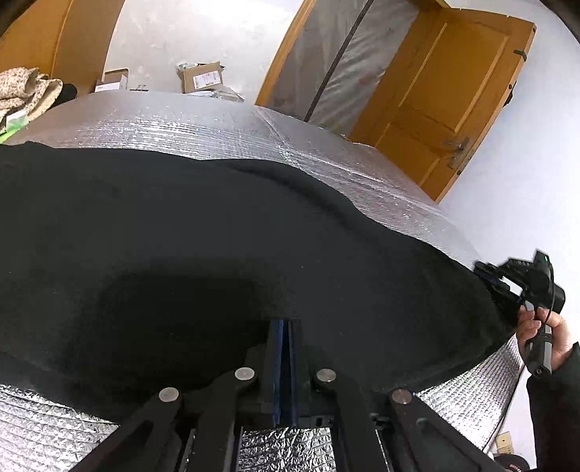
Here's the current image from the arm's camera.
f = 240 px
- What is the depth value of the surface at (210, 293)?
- 0.13 m.
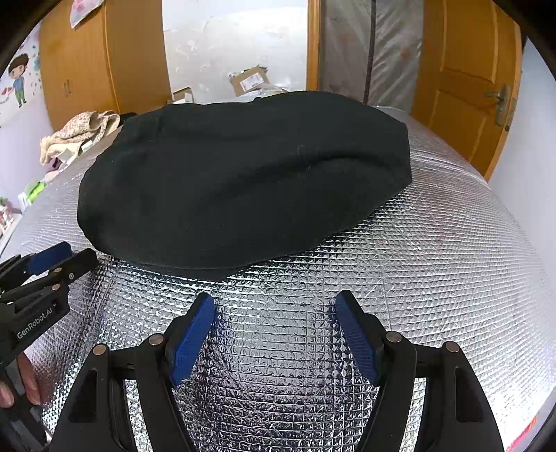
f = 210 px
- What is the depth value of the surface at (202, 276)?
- 0.12 m.
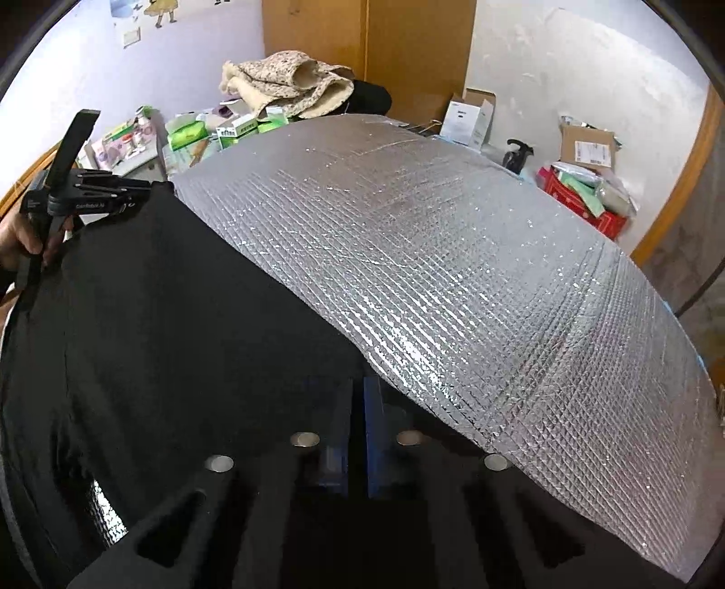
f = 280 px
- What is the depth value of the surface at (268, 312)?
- 0.14 m.
